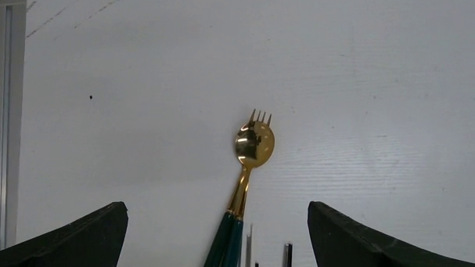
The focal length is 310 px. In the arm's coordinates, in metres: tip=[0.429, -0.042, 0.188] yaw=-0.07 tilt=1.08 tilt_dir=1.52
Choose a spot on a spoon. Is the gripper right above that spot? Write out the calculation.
Spoon: pixel (253, 144)
Where the gripper would land: (227, 221)
Offset right in the image: about 0.027 m
Offset up in the image: about 0.077 m
Image right, in the arm's axes = (cos(yaw), sin(yaw)) = (cos(-0.07), sin(-0.07)) = (0.998, -0.070)
Image up, in the arm's axes = (-sin(yaw), cos(yaw)) = (0.070, 0.998)
Move = offset right * image right + offset up * image up = 0.027 * (0.998, -0.070) + 0.077 * (0.070, 0.998) = (0.032, 0.075) m
New position = tip + move = (0.429, -0.042) + (0.032, 0.075) = (0.461, 0.033) m
Length of the move = sqrt(0.032^2 + 0.075^2) = 0.082 m
Lined up (within 0.02 m)? 0.082 >= 0.02, so no
